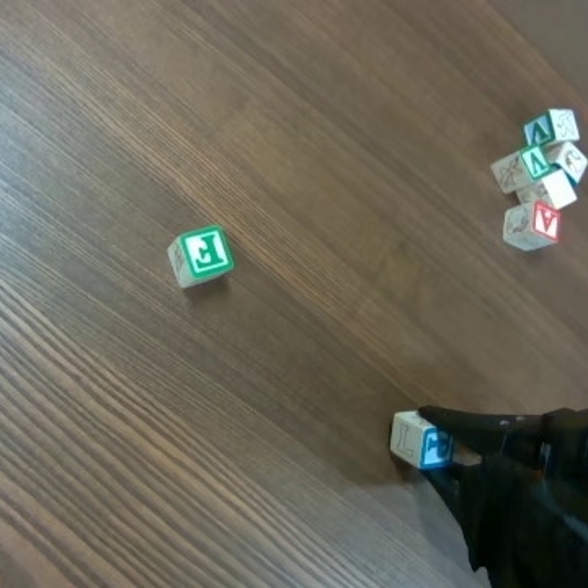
(1) In a per-half count of items, which half's total, right or left, does the green-printed cube seen at (198, 250) add to?
Solution: left
(2) To increase the gap between the plain pale cube seen at (420, 443) and the green-printed cube seen at (198, 250) by moving only the plain pale cube seen at (420, 443), do I sweep it right or left in the image?
Solution: right
(3) If the plain pale cube seen at (420, 443) were shoved to the right across the picture, would it head toward the middle or the edge?
Solution: the edge
